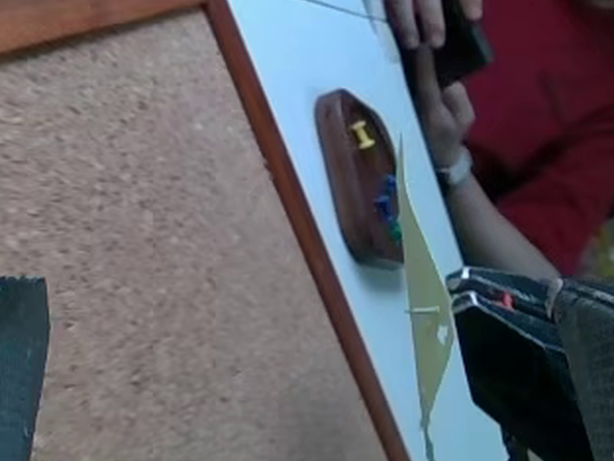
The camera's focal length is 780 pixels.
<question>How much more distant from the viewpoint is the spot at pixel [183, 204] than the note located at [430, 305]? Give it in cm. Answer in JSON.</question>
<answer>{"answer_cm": 3.6}</answer>
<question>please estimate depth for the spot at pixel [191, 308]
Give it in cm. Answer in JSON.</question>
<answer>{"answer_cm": 19.6}</answer>
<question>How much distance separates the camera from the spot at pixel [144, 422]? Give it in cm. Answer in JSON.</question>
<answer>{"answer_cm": 16.4}</answer>
